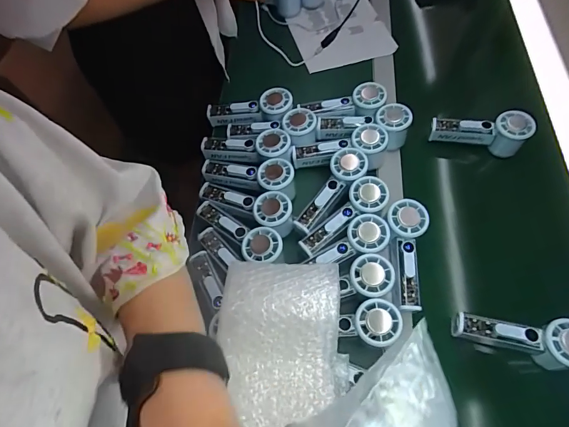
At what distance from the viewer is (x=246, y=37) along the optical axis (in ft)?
2.25

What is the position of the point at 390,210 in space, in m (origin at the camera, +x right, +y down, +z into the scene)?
(0.151, -0.004, 0.512)

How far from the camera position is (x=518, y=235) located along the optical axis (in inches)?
28.25

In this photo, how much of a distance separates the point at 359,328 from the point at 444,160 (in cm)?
42.0

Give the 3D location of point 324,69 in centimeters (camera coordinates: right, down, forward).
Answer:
(8.1, -29.2, 72.9)

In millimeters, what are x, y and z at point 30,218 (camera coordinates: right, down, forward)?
(-130, 3, 183)

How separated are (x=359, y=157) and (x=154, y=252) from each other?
1.296 ft

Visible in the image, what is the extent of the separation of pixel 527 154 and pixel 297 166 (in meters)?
0.41

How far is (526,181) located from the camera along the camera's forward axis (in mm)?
665

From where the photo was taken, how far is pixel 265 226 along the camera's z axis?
1.685ft

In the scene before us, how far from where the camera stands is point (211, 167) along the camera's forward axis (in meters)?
0.60

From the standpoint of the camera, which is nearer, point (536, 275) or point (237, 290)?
point (237, 290)

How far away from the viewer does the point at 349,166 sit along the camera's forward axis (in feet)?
1.82

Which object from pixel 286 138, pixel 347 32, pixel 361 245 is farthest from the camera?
pixel 347 32

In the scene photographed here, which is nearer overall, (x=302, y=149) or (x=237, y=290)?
(x=237, y=290)

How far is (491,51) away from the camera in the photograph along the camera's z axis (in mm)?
1014

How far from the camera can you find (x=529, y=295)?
0.74m

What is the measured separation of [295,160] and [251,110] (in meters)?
0.13

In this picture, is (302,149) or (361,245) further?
(302,149)

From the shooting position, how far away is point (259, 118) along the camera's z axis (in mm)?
632

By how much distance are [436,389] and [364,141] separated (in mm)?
410

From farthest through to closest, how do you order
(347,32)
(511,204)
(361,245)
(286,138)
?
(347,32)
(511,204)
(286,138)
(361,245)

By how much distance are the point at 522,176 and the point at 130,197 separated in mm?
687
